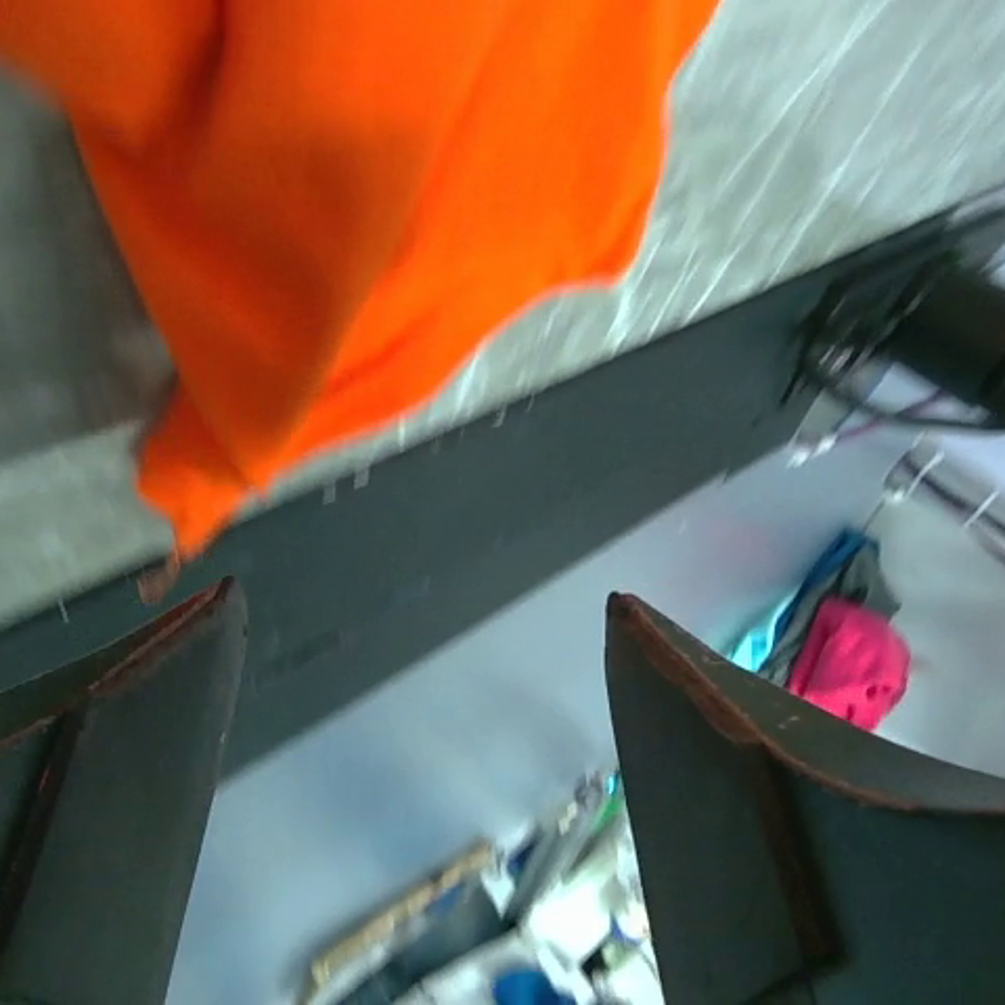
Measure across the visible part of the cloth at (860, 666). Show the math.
Physical span ≈ 10.0 cm
Endpoints: (807, 643), (905, 686)
Apparent span = √((905 - 807)² + (686 - 643)²) = 107 px
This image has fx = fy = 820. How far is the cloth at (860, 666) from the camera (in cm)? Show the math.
Depth = focal length · physical span / apparent span = 820 · 10.0 / 107 = 76.6 cm
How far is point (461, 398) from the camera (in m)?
0.244
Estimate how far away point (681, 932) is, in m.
0.098
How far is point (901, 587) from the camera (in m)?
0.917
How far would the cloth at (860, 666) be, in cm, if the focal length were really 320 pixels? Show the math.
Depth = focal length · physical span / apparent span = 320 · 10.0 / 107 = 29.9 cm
